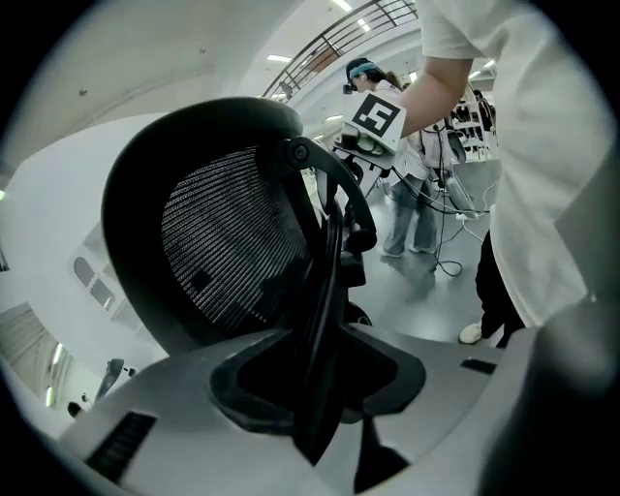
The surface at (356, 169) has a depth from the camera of 0.221 m.
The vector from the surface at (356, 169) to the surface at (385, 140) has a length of 0.065 m.
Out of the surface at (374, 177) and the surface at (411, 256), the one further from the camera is the surface at (411, 256).
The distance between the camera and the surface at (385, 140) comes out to 0.170 m.
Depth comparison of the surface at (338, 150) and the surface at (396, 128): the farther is the surface at (338, 150).
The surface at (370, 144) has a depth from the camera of 0.189 m.
